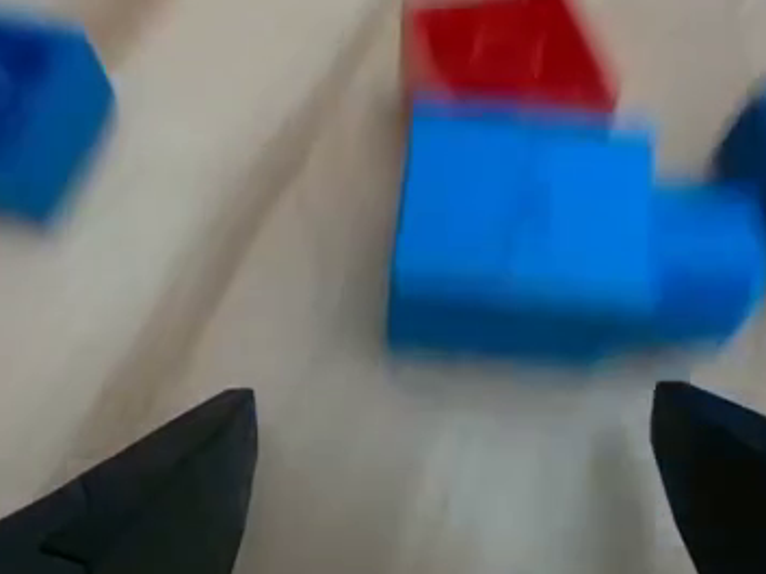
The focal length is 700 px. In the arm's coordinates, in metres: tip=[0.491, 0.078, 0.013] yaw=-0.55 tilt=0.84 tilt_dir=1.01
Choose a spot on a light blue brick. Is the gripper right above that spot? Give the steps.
Light blue brick: at (520, 230)
Where the gripper would land: (441, 440)
Gap right in the picture ~ 0.010 m
Gap up in the picture ~ 0.024 m
Picture right, in the arm's axes = (cos(yaw), sin(yaw)) = (cos(-0.55), sin(-0.55)) = (0.853, -0.523)
Picture up, in the arm's axes = (-sin(yaw), cos(yaw)) = (0.523, 0.853)
Move = gap right * picture right + gap up * picture up = 0.010 * (0.853, -0.523) + 0.024 * (0.523, 0.853) = (0.021, 0.015) m
Target = tip + move = (0.491, 0.078) + (0.021, 0.015) = (0.512, 0.093) m
Distance to move = sqrt(0.021**2 + 0.015**2) = 0.026 m
Lined up (within 0.02 m)? 0.026 >= 0.02, so no
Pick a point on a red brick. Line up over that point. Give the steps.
Red brick: at (505, 37)
Where the gripper would land: (441, 440)
Gap right in the picture ~ 0.012 m
Gap up in the picture ~ 0.069 m
Picture right, in the arm's axes = (cos(yaw), sin(yaw)) = (cos(-0.55), sin(-0.55)) = (0.853, -0.523)
Picture up, in the arm's axes = (-sin(yaw), cos(yaw)) = (0.523, 0.853)
Move = gap right * picture right + gap up * picture up = 0.012 * (0.853, -0.523) + 0.069 * (0.523, 0.853) = (0.046, 0.053) m
Target = tip + move = (0.491, 0.078) + (0.046, 0.053) = (0.537, 0.131) m
Distance to move = sqrt(0.046**2 + 0.053**2) = 0.070 m
Already lined up (within 0.02 m)? 0.070 >= 0.02, so no
